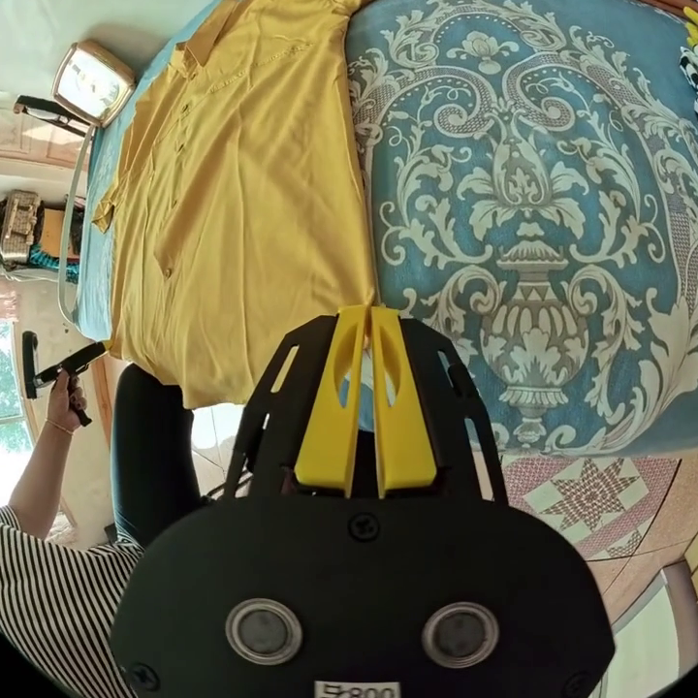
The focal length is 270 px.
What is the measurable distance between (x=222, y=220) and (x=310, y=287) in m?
0.150

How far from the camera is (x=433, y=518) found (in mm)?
49

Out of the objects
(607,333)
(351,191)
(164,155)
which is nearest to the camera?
(607,333)

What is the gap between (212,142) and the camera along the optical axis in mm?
253

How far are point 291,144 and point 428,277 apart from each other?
0.608 feet

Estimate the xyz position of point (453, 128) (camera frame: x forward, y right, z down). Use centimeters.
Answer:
(14.2, 7.2, -15.4)

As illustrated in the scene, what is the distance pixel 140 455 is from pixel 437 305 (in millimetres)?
511

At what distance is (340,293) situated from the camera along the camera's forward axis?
0.195 meters

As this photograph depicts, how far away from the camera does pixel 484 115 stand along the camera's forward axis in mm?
130

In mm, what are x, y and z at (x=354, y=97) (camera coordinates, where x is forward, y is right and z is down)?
(173, 1, -217)

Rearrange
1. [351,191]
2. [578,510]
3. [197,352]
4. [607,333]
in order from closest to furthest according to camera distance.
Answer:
[607,333]
[351,191]
[197,352]
[578,510]

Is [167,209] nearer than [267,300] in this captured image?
No

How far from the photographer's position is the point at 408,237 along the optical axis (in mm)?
170

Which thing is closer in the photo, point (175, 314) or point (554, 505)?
point (175, 314)

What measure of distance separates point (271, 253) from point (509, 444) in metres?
0.238

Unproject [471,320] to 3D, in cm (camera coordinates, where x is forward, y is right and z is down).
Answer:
(15.7, 7.6, -1.7)

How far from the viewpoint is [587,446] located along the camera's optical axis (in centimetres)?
13.2

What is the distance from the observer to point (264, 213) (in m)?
0.228

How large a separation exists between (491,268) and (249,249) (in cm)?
20.9

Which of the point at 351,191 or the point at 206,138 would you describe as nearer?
the point at 351,191

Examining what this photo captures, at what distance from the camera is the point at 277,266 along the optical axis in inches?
8.72

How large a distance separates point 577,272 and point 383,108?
0.190 meters

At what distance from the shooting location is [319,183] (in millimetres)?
197
